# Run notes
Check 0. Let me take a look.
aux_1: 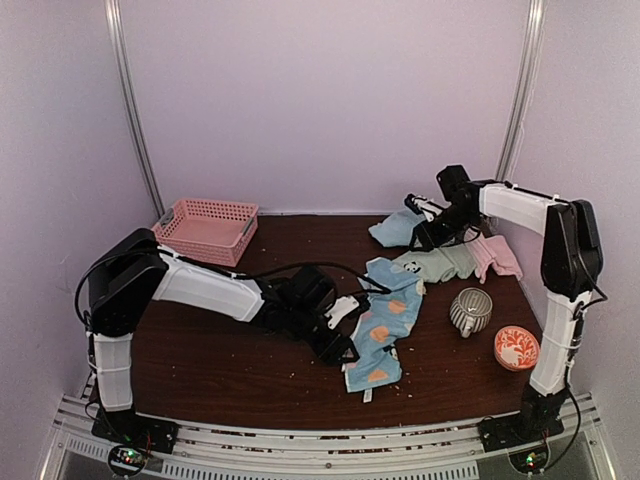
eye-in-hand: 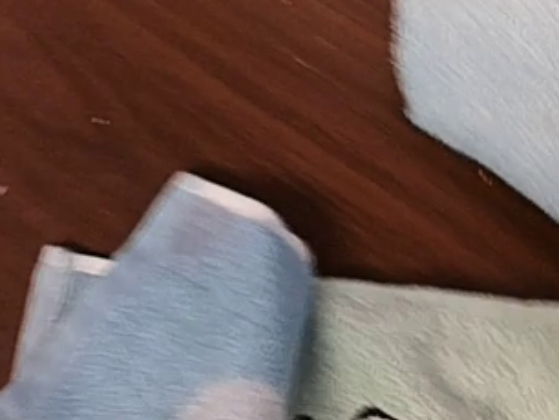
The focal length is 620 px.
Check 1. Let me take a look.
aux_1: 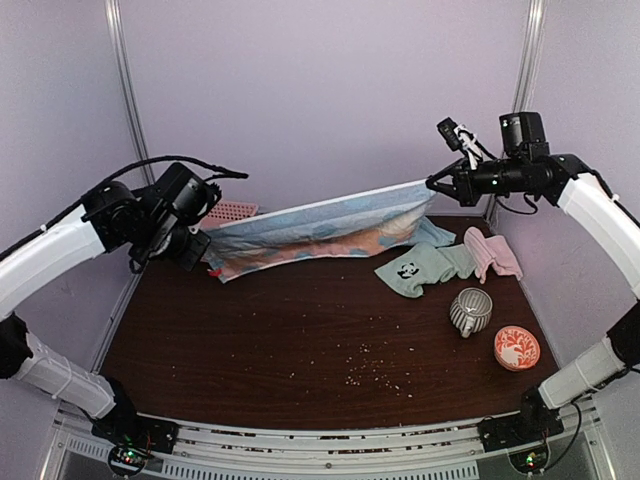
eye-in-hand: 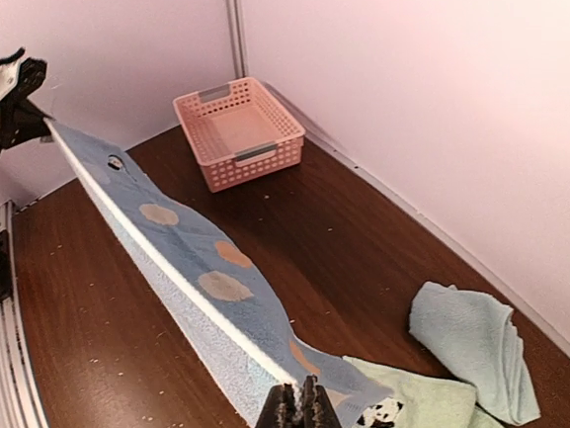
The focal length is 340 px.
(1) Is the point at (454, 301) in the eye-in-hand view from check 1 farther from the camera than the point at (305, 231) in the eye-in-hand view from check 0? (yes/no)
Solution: Yes
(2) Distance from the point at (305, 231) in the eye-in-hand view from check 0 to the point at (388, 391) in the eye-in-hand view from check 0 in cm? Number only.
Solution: 6.4
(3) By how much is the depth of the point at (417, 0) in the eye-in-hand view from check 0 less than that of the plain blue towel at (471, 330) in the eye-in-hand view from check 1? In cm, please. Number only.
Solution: 17.5
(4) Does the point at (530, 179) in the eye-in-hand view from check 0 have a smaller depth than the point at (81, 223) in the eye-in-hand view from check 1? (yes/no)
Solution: Yes
